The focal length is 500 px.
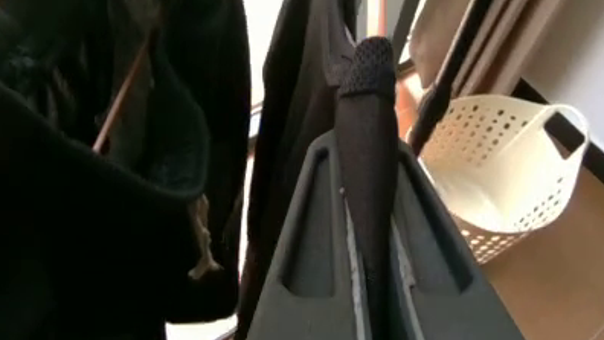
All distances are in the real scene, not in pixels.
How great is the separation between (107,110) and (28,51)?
0.206 ft

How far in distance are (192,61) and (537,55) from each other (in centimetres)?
137.6

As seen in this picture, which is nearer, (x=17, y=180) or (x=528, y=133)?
(x=17, y=180)

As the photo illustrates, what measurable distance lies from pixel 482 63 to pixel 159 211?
52.10 inches

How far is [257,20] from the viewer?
1316mm

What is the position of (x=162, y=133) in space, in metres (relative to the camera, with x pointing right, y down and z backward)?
(-0.086, -0.023, -0.308)

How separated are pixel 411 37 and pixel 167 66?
131.3 centimetres

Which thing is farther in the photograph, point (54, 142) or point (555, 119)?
point (555, 119)

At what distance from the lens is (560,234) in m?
1.38

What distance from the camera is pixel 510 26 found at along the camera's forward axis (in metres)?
1.28

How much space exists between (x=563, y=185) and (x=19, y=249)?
1.15 metres

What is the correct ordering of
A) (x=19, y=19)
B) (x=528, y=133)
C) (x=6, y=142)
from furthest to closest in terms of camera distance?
(x=528, y=133) → (x=19, y=19) → (x=6, y=142)

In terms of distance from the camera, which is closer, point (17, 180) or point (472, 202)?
point (17, 180)

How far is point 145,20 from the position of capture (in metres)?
0.32

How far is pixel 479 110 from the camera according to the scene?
1.26 m

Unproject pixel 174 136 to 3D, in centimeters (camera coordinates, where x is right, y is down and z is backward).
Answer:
(-7.7, -2.1, -30.3)

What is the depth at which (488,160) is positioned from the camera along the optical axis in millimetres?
1352

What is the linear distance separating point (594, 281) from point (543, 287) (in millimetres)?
150

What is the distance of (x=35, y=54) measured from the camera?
27.1 centimetres

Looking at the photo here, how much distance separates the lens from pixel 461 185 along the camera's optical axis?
54.84 inches

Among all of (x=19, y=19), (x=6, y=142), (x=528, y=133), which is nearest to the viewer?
(x=6, y=142)

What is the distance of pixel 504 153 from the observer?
1313 mm

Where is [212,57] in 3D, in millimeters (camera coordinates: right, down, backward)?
(-64, -82, -359)
